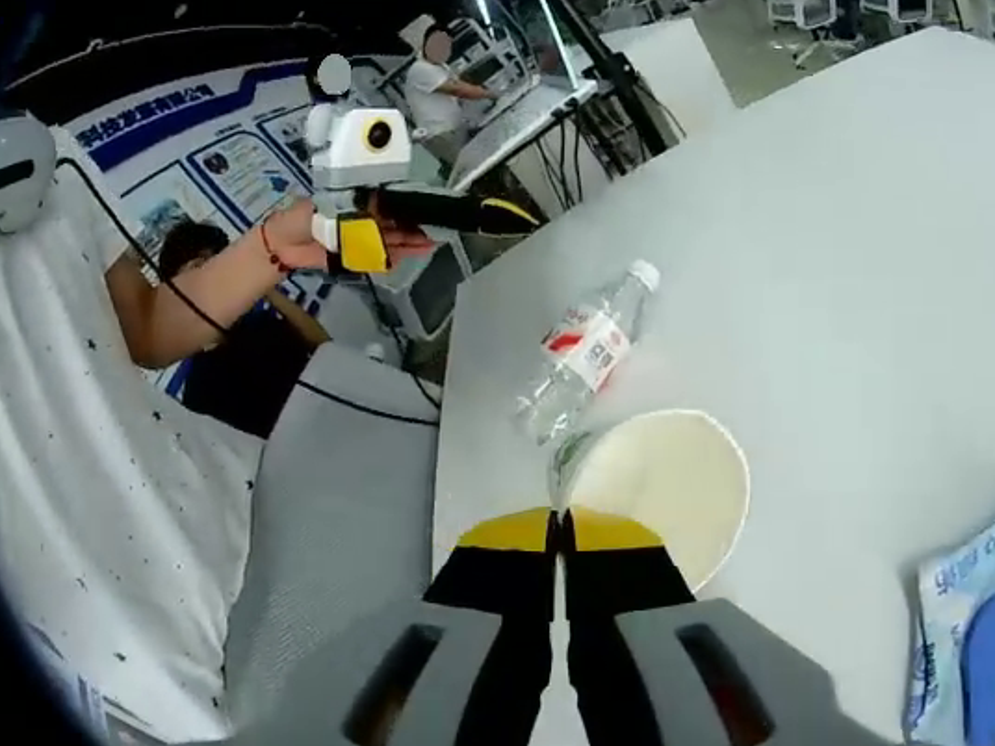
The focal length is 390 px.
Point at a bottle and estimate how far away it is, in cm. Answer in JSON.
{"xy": [594, 334], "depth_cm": 29.9}
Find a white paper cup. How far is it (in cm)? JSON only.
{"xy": [669, 472], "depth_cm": 11.6}
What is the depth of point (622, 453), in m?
0.116
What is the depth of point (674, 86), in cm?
158.9
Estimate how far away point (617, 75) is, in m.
0.552
